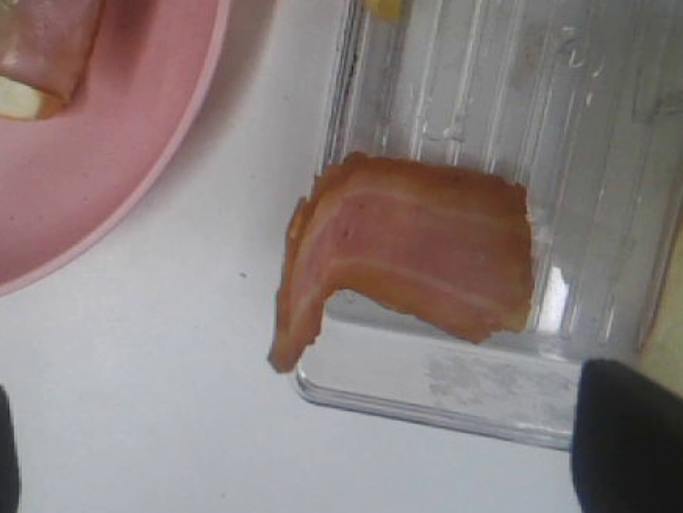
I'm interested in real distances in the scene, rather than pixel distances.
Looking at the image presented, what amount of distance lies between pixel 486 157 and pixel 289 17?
2.86 inches

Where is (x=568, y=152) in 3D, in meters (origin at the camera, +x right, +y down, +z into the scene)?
(0.068, -0.031, 0.240)

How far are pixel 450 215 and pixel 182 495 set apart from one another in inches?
5.03

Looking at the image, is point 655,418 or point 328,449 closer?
point 655,418

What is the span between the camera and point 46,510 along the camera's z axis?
0.260 metres

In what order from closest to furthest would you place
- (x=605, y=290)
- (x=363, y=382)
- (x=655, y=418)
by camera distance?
1. (x=655, y=418)
2. (x=363, y=382)
3. (x=605, y=290)

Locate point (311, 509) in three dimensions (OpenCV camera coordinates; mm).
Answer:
(-10, 83, 262)

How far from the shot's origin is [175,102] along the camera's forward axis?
0.702 feet

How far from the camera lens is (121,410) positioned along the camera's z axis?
0.833 ft

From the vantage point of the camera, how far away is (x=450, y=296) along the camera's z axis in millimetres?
234

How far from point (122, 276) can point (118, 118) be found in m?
0.051

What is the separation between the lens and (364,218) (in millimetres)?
226

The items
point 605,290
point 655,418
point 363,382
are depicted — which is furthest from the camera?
point 605,290

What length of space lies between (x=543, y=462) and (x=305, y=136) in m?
0.128

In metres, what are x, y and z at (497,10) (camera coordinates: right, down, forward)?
(0.046, -0.073, 0.233)

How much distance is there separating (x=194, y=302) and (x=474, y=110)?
105mm

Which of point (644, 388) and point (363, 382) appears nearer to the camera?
point (644, 388)

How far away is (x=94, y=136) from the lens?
0.230 m

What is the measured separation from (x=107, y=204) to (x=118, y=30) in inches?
2.09

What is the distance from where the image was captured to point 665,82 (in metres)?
0.237

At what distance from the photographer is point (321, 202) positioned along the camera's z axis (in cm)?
16.2

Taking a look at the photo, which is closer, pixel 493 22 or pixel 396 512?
pixel 493 22

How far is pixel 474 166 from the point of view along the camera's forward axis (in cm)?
23.9
